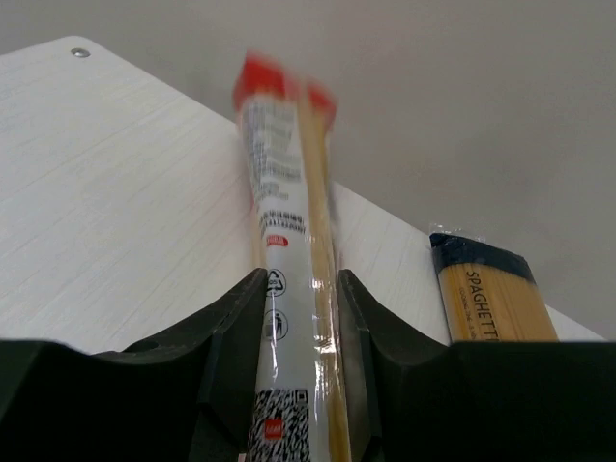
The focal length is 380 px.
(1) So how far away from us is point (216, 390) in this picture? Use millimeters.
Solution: 80mm from the camera.
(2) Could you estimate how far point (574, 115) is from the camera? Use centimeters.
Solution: 28.6cm, roughly.
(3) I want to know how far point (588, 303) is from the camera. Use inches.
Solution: About 14.6in from the camera.
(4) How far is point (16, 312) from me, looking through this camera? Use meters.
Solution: Point (16, 312) sits about 0.157m away.
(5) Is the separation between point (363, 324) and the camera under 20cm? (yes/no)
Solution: Yes.
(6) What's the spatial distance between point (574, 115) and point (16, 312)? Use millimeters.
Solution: I'd say 372mm.
